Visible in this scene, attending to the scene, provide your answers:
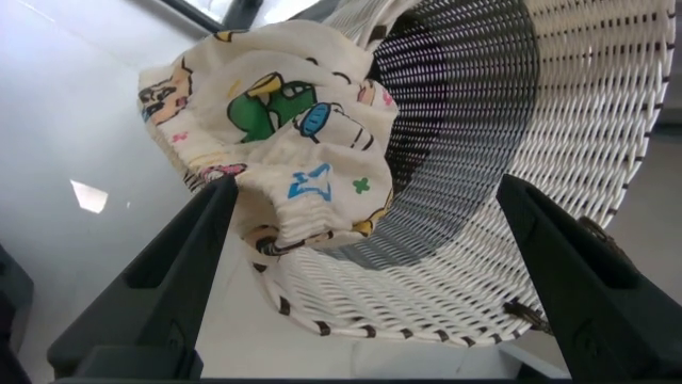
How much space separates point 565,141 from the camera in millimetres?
480

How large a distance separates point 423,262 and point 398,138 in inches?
13.76

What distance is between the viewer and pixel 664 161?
1.122 metres

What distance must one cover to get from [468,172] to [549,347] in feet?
3.204

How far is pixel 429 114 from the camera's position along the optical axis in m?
0.685

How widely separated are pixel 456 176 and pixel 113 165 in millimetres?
560

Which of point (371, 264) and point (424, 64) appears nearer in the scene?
point (371, 264)

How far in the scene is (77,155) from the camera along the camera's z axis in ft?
1.705

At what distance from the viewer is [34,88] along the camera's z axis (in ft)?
1.580

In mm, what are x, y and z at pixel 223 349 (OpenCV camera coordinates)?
(-236, 328, 701)

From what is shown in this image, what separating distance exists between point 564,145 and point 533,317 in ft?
0.891

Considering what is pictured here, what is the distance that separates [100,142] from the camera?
0.532 metres

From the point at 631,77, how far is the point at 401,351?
835 millimetres

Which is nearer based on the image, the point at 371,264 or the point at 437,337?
the point at 437,337

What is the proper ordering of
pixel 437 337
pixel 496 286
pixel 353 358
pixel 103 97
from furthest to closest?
1. pixel 353 358
2. pixel 103 97
3. pixel 496 286
4. pixel 437 337

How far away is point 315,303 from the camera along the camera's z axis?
24.9cm

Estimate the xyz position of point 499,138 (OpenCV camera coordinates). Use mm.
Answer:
(265, -85, 559)

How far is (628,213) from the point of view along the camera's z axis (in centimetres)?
112.9

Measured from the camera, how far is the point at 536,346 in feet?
3.928

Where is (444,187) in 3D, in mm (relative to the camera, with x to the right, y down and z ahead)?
(180, -5, 575)

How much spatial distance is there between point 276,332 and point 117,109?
0.538m

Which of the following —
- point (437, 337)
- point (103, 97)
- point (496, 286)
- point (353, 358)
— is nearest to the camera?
point (437, 337)
